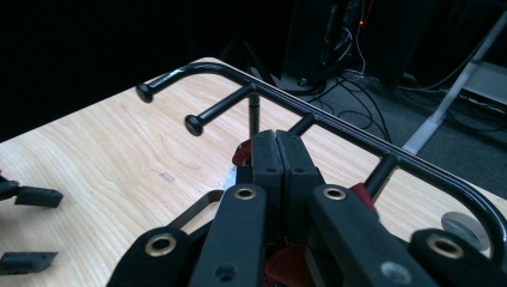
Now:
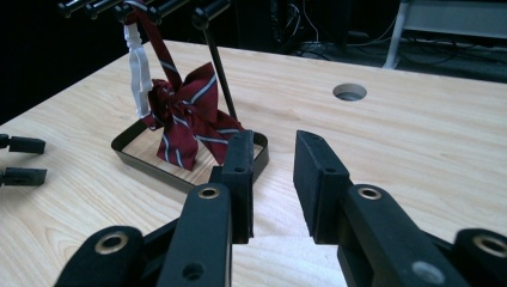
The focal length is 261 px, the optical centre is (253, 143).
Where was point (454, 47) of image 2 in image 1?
[506, 117]
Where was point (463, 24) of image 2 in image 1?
out of view
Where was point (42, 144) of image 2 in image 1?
[59, 198]
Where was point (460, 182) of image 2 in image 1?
out of view
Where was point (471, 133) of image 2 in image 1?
out of view
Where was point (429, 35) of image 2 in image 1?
[483, 98]
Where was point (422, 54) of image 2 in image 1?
[470, 116]
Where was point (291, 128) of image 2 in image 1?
hidden
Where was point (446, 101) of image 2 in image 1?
out of view
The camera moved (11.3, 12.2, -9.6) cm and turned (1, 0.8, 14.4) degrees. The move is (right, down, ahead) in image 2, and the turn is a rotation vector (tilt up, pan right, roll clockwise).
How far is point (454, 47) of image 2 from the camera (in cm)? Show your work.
Match in image 1: (506, 117)
Lens distortion: small
Without the rotation = (506, 117) rotated by (-1, -0.8, -14.4) degrees = (485, 61)
Shift in x = 485 − 454 = 31 px
Pixels from centre = 485 − 253 = 232 px
Depth = (focal length × move right − pixels from centre × move ahead) ÷ shift = (261 × 11.3 − 232 × (-9.6)) ÷ 31 = (2949.3 − (-2227.2)) ÷ 31 = 5176.5 ÷ 31 = 167.0 cm
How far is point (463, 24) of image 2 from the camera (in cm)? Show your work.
Match in image 1: out of view, so can't triangulate
Estimated depth ≈ 126.6 cm
